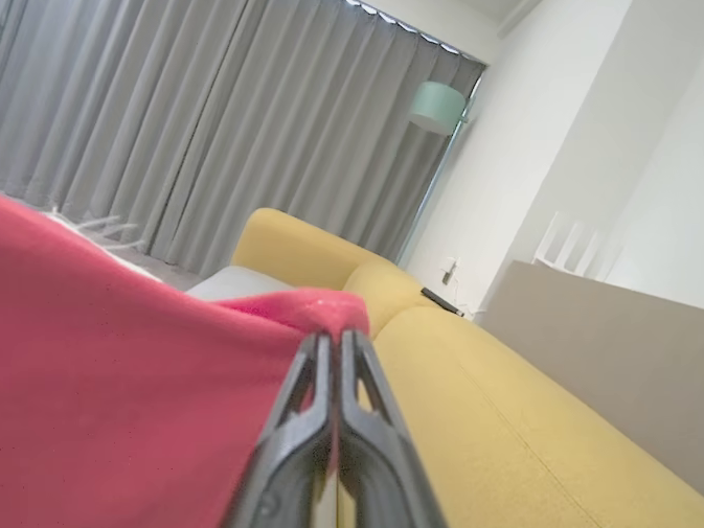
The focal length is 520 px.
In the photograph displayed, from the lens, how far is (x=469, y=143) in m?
2.951

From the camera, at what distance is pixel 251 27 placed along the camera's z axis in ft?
11.092

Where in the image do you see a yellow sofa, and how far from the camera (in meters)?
(560,486), 0.463 meters

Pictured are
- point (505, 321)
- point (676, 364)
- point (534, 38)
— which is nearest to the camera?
point (676, 364)

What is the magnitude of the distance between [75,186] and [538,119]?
9.510 feet

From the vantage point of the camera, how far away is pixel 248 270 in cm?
252.5

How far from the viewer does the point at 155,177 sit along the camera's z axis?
3.415m

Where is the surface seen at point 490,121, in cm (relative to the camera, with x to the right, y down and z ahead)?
(68.9, -71.0, 267.6)

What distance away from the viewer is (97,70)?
3347 millimetres

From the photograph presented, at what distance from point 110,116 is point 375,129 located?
173.2cm

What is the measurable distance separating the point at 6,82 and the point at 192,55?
123.3 centimetres

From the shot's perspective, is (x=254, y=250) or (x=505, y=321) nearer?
(x=505, y=321)

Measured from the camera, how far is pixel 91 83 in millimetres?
3349

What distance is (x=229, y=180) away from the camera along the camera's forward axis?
11.332 feet

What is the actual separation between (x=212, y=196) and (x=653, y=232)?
2689 mm

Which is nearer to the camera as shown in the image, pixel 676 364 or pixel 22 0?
pixel 676 364

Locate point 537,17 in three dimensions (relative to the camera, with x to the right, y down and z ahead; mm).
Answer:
(933, -1245, 2731)

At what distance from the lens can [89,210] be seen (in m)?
3.405
